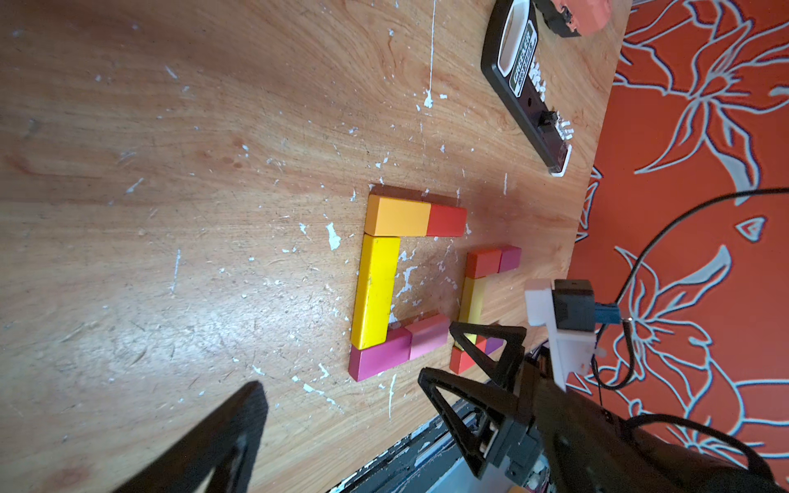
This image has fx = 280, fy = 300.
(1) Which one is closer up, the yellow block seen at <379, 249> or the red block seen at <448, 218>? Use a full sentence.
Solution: Measured from the camera, the closer of the yellow block seen at <379, 249> and the red block seen at <448, 218> is the yellow block.
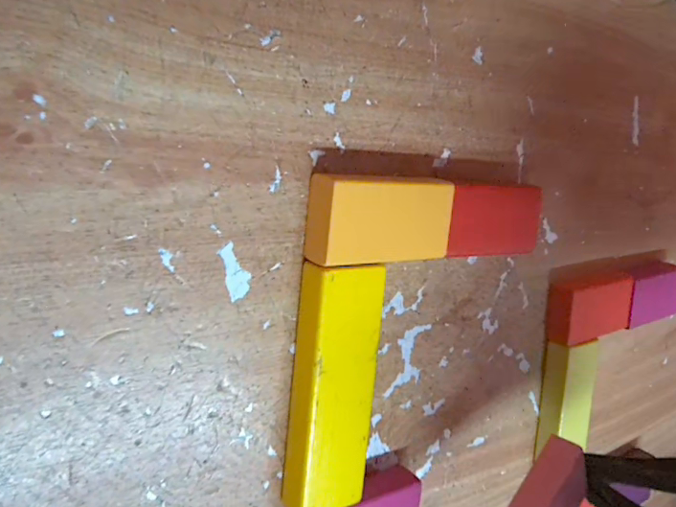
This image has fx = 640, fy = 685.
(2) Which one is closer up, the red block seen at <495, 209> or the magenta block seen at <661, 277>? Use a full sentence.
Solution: Measured from the camera, the closer of the red block seen at <495, 209> and the magenta block seen at <661, 277> is the red block.
